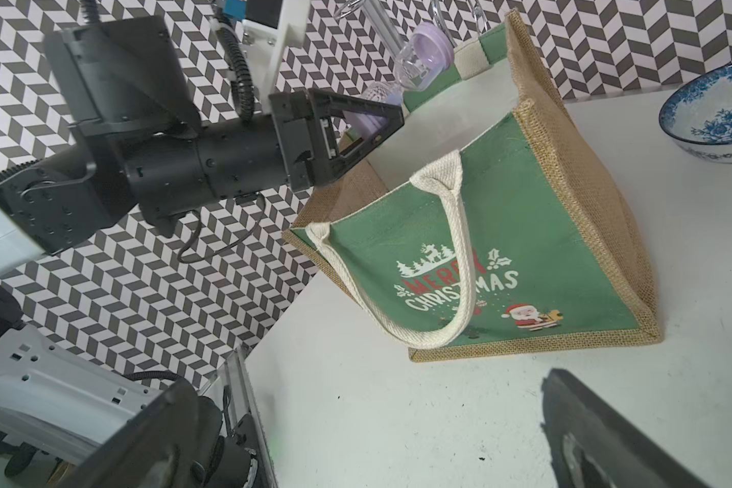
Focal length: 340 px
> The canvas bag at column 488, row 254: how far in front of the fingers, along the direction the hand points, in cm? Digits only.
16
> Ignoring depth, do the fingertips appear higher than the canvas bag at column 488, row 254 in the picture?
no
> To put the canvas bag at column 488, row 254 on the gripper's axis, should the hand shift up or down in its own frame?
down
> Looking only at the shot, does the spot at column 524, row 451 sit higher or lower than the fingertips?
lower
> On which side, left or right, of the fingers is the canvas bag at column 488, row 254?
right
